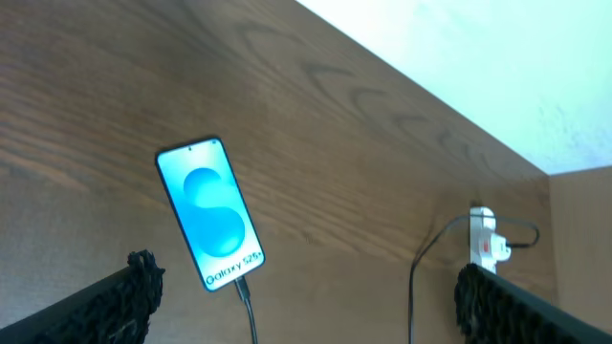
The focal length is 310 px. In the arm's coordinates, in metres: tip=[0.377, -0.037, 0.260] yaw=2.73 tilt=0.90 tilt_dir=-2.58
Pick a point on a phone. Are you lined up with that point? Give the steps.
Phone: pixel (194, 167)
Going straight down, the gripper lands at: (151, 258)
Gap right in the image ≈ 0.029 m
Gap up in the image ≈ 0.096 m
Image right, in the arm's axes = (cos(yaw), sin(yaw)) = (cos(2.73), sin(2.73)) = (-0.916, 0.400)
Image up, in the arm's axes = (-sin(yaw), cos(yaw)) = (-0.400, -0.916)
Move = gap right * image right + gap up * image up = 0.029 * (-0.916, 0.400) + 0.096 * (-0.400, -0.916) = (-0.065, -0.076) m
Goal = tip + move = (0.377, -0.037) + (-0.065, -0.076) = (0.312, -0.113) m
Distance to move = sqrt((-0.065)^2 + (-0.076)^2) = 0.100 m
Lined up (within 0.02 m)? 0.100 >= 0.02, so no
